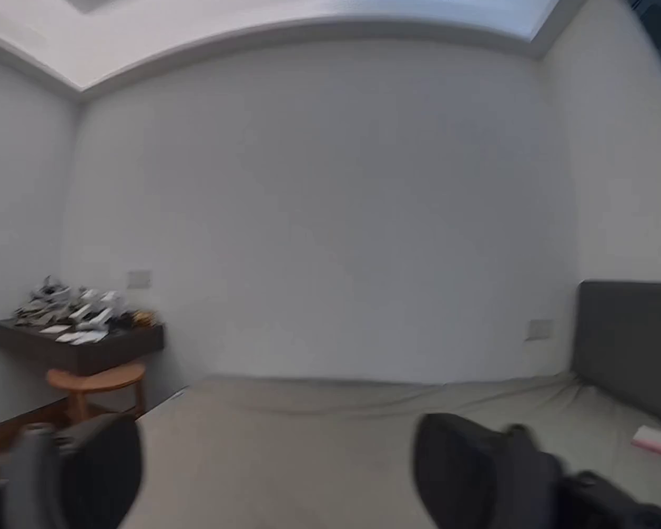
The distance between the lens and pixel x=378, y=308 is 1.4 m.
Measured point to point, pixel x=378, y=308 and pixel x=408, y=59 are 1.4 m apart.
Pixel x=408, y=59 lies at roughly 1.4 m from the camera.
Looking through the camera, pixel x=339, y=243 is about 1.4 m away.
The camera sees pixel x=347, y=34 at a depth of 1.4 m.
From the lens, pixel x=378, y=492 is about 0.6 m away.
The image puts pixel x=366, y=173 at a depth of 1.4 m.
As the crow flies, pixel x=347, y=34 to pixel x=260, y=52 is 0.5 m.
